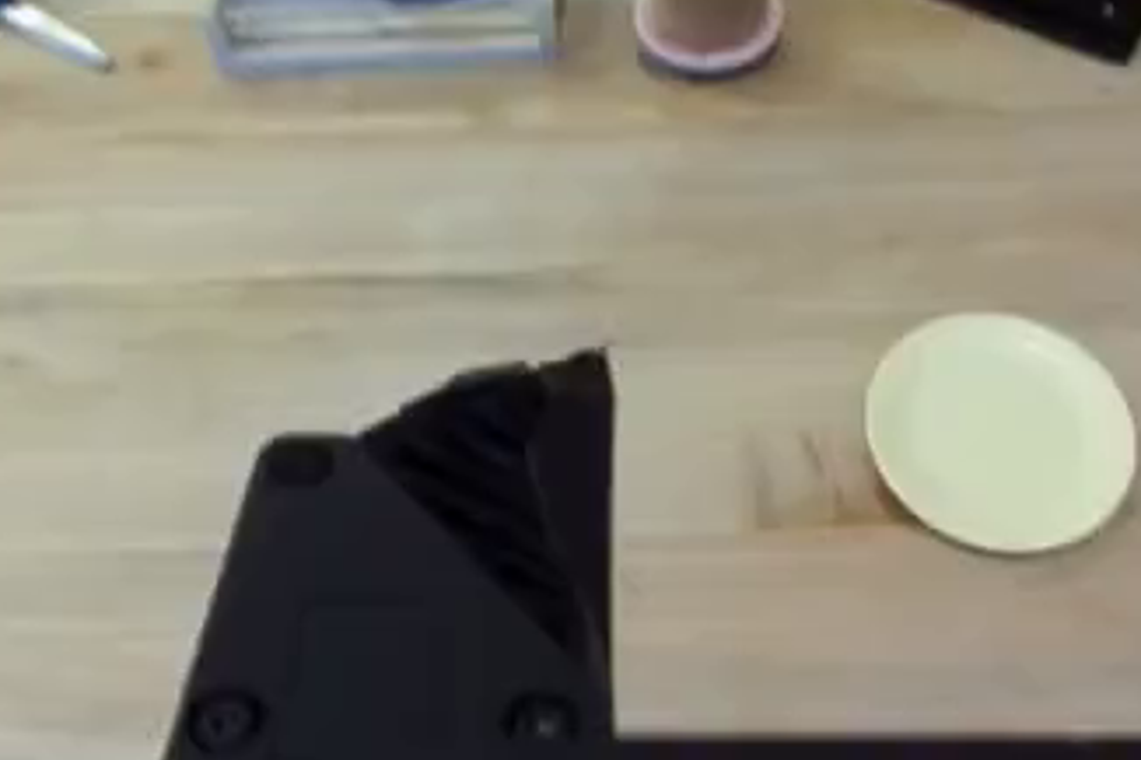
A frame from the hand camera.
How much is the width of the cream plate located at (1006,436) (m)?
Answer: About 0.115 meters across.
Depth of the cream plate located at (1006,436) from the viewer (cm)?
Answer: It's 55.7 centimeters away.
